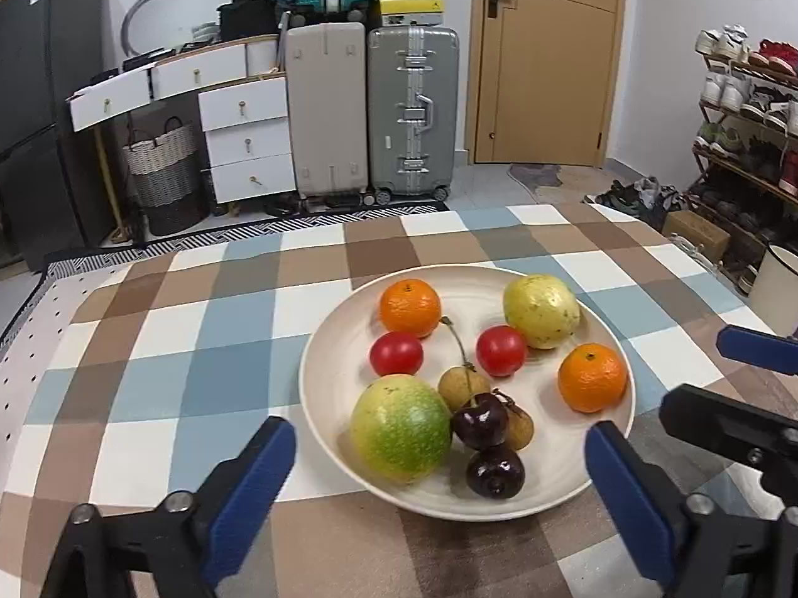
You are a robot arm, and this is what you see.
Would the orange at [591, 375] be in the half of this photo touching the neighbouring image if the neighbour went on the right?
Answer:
yes
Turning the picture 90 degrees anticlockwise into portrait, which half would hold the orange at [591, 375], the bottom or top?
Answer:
top
